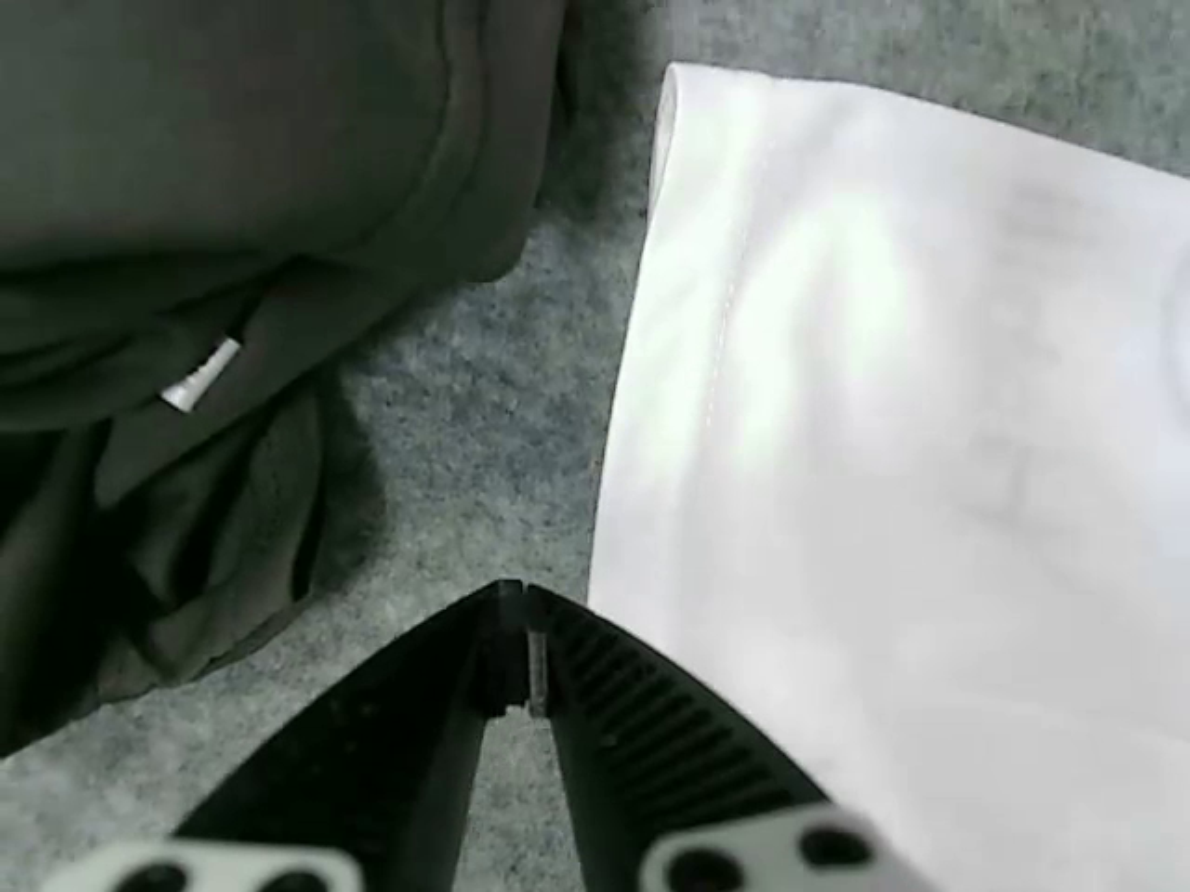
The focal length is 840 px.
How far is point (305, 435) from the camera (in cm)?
15.1
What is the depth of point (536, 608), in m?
0.12
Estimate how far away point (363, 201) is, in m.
0.09
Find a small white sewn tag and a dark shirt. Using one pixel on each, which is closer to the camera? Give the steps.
Small white sewn tag: at (194, 378), depth ≈ 13.3 cm
Dark shirt: at (222, 112), depth ≈ 8.0 cm
Comparison: 8.0 < 13.3
Closer to the camera: dark shirt
